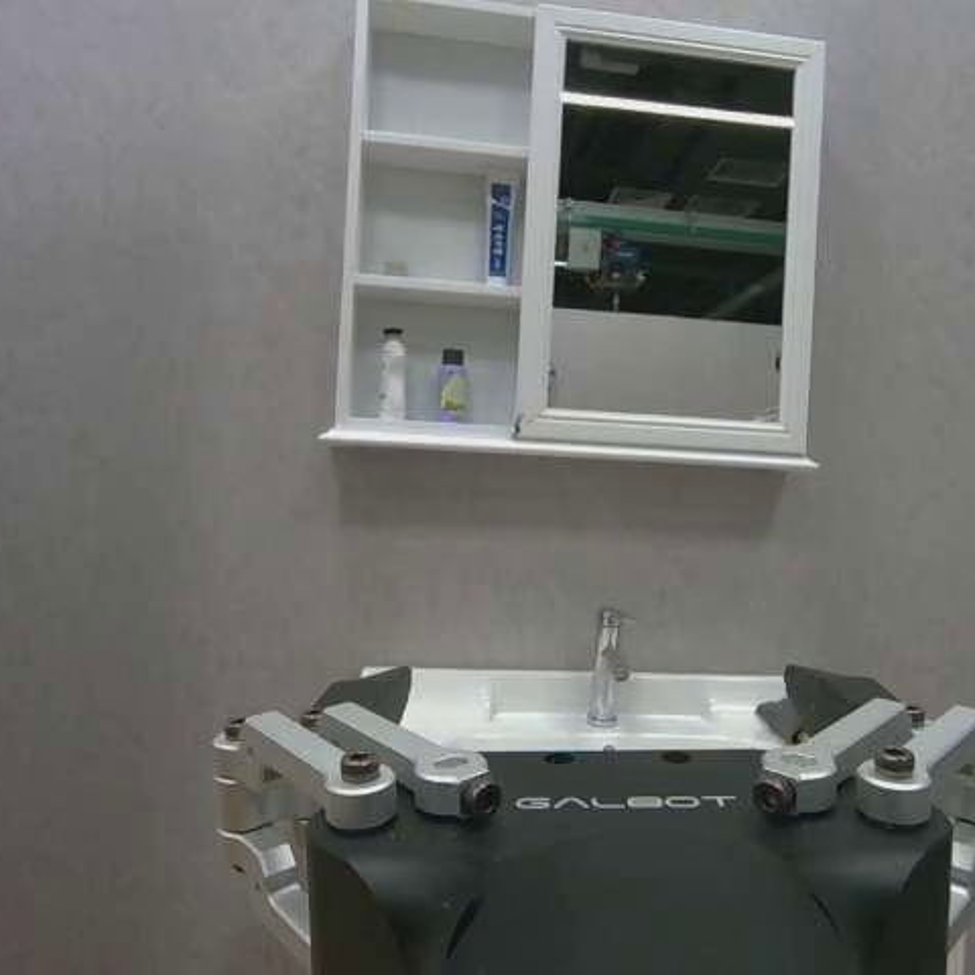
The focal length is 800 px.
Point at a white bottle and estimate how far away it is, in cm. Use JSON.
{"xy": [395, 350], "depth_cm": 124.6}
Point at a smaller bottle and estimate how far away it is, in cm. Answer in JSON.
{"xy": [453, 380], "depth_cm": 125.7}
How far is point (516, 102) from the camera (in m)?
1.306
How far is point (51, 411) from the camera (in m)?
1.255
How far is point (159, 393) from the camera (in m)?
1.274
